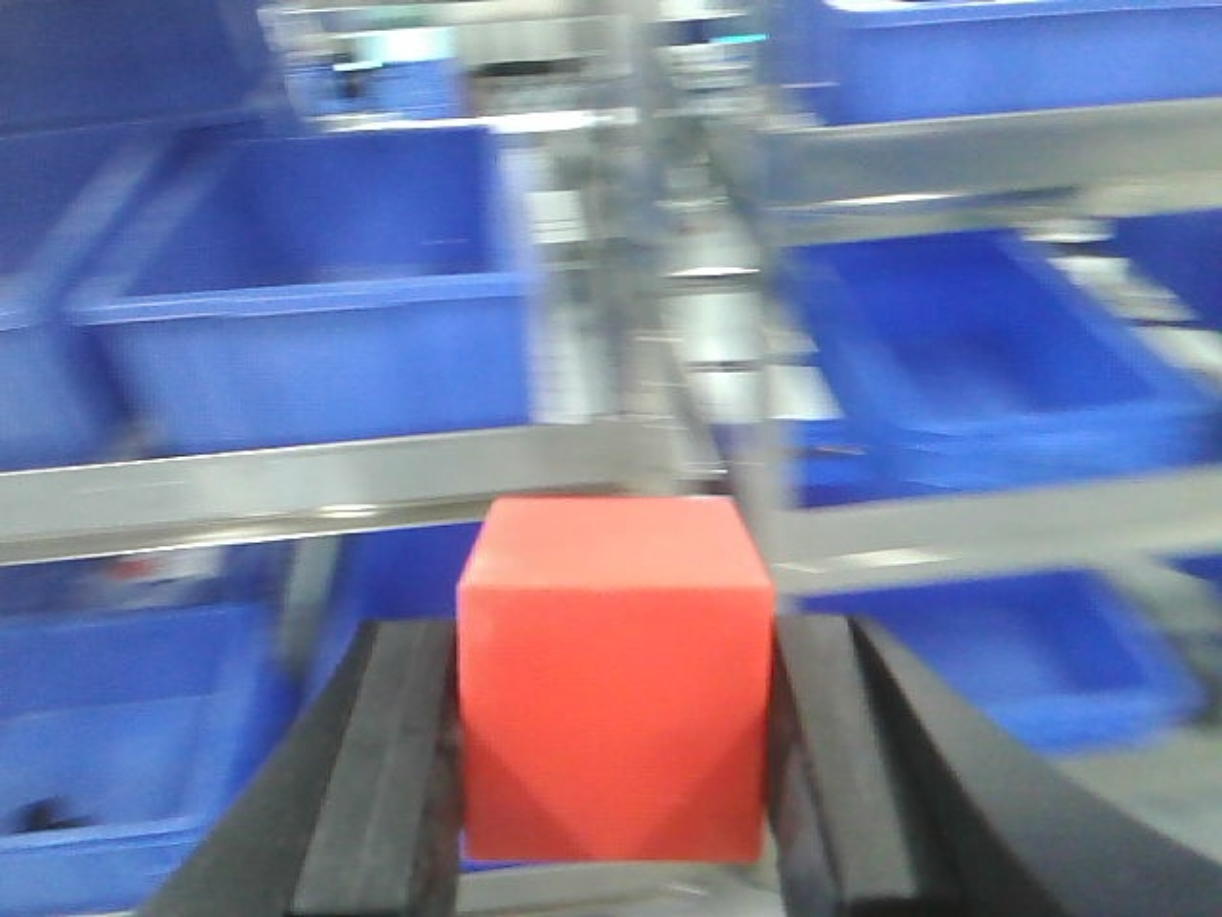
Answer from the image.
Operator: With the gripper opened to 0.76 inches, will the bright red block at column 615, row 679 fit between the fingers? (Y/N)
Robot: N
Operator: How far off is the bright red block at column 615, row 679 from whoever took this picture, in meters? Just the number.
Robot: 0.102
